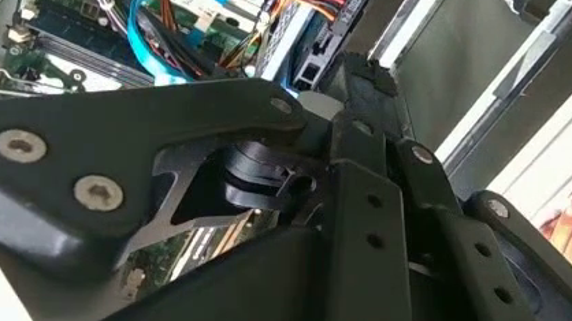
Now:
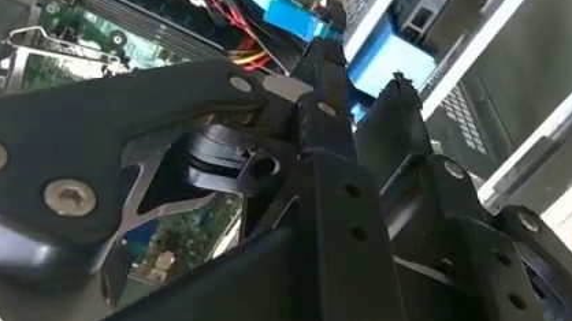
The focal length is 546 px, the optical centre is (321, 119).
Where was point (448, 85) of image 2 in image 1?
hidden
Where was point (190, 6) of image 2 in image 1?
hidden
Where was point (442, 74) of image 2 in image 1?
hidden
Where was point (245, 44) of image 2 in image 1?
hidden
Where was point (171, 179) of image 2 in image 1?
on the gripper
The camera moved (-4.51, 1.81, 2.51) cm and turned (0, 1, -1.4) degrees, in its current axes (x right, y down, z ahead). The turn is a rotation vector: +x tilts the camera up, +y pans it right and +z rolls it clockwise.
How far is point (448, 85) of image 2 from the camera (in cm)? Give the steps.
Same point in image 1: hidden, so can't triangulate
Depth by eye ≈ 21.6 cm
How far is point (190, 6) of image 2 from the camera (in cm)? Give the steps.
Same point in image 1: hidden, so can't triangulate
Depth by eye ≈ 33.6 cm
